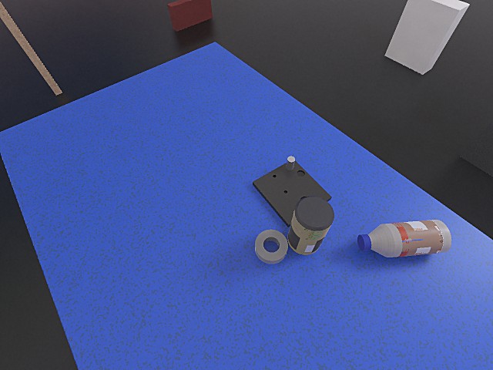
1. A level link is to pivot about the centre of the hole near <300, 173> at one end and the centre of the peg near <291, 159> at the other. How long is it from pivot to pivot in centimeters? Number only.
3.0
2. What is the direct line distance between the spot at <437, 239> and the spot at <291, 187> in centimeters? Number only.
28.7
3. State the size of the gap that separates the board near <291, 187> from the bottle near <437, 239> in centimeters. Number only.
10.0
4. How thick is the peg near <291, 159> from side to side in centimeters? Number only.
1.8
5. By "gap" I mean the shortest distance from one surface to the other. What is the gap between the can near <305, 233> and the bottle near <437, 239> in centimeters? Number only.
6.8
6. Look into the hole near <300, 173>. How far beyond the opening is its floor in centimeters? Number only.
0.5
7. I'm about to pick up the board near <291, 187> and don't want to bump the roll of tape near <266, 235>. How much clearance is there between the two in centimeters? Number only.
2.7
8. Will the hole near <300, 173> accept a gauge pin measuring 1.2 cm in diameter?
yes
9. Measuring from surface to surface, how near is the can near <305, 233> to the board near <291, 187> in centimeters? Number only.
0.6
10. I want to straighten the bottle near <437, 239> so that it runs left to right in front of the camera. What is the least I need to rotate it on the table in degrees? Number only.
5
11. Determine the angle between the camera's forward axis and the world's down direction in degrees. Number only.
34
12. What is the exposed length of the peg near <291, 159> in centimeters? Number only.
3.1
